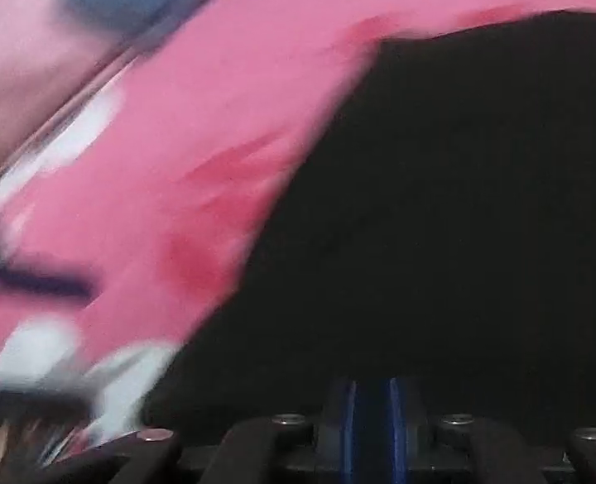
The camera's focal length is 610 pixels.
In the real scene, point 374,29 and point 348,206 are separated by 18cm, point to point.
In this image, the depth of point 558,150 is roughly 24cm.
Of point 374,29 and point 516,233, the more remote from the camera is point 374,29.
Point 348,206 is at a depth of 28cm.
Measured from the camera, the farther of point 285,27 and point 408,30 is point 285,27.
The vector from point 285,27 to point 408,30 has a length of 12cm.
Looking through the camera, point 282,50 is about 44cm away.
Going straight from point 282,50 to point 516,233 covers 27cm.
